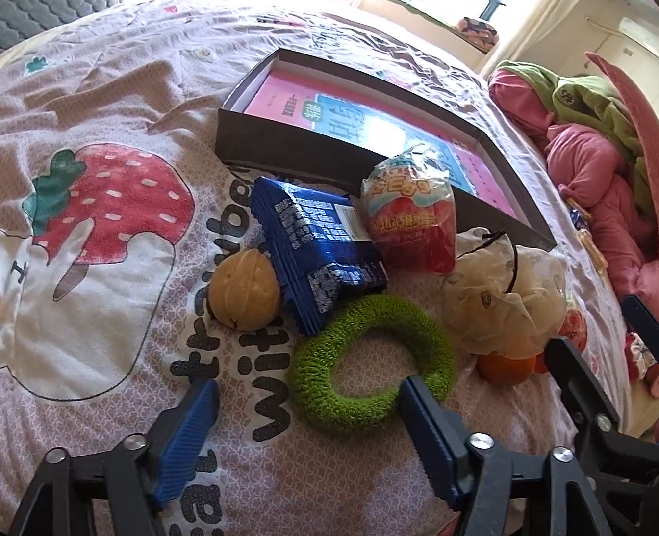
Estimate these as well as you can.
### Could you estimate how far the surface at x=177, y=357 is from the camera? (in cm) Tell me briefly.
10.4 centimeters from the camera.

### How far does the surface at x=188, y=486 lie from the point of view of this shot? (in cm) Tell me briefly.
Somewhere near 8.3 centimeters.

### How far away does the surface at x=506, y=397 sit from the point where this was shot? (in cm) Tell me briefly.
15.7 centimeters or so.

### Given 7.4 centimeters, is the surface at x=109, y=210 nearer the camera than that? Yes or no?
No.

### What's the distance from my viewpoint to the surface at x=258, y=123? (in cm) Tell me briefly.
Somewhere near 16.4 centimeters.

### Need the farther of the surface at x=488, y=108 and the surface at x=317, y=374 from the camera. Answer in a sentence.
The surface at x=488, y=108 lies farther out.

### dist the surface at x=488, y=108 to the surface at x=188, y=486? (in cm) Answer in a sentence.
I'd say 88.5 centimeters.

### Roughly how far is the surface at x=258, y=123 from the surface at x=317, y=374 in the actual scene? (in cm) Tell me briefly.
Approximately 14.3 centimeters.

